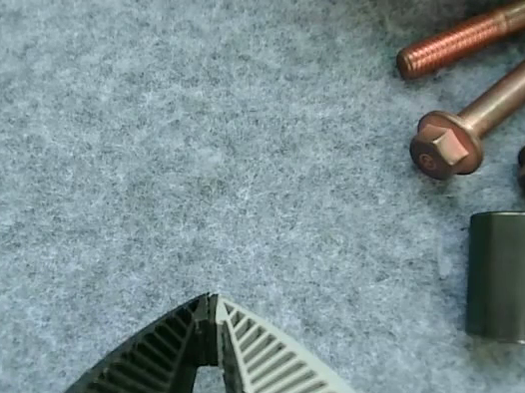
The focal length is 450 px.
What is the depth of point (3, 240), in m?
0.14
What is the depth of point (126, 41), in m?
0.14
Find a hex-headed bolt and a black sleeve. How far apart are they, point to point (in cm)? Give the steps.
Hex-headed bolt: at (448, 144), depth ≈ 12.0 cm
Black sleeve: at (504, 274), depth ≈ 11.7 cm
Gap across the image ≈ 3.7 cm
Depth gap = 12.0 − 11.7 = 0.3 cm
Total distance = √(gap across the image² + depth gap²) = √(3.7² + 0.3²) = 3.7 cm
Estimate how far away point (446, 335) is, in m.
0.13
